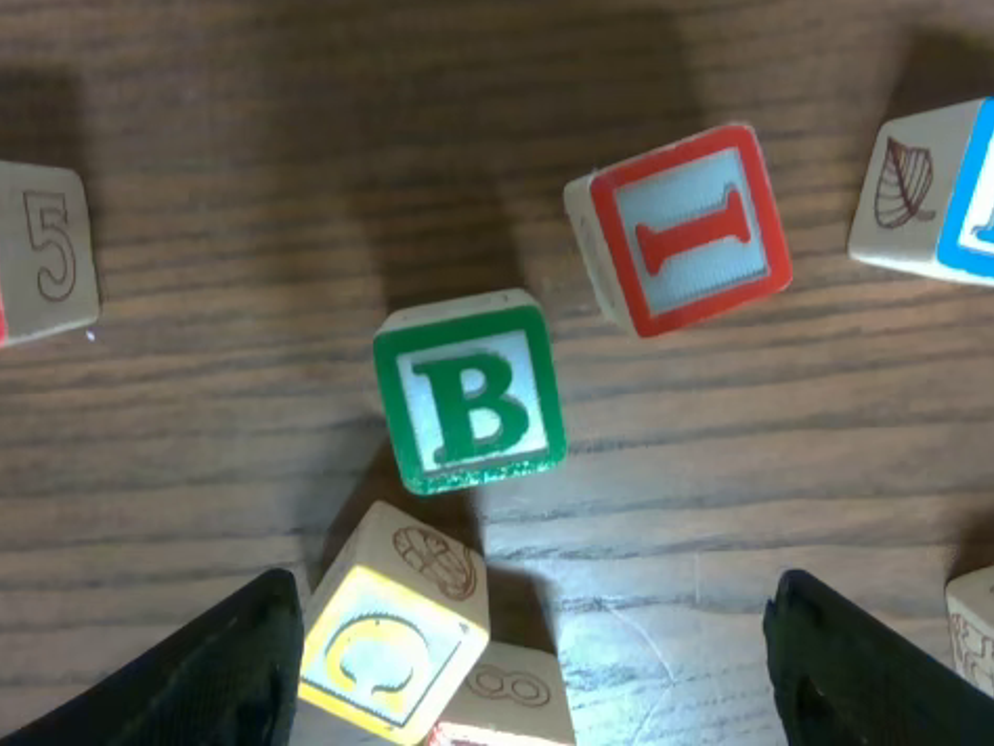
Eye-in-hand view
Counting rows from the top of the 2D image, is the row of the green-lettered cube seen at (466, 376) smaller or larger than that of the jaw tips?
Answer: The row number is smaller for the green-lettered cube seen at (466, 376).
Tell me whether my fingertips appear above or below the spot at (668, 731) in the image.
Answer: In the image, the fingertips are above the spot at (668, 731).
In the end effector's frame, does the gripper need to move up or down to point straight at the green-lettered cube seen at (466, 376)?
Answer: Move up.
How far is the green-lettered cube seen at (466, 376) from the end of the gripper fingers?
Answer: My estimate: 4.0 cm.
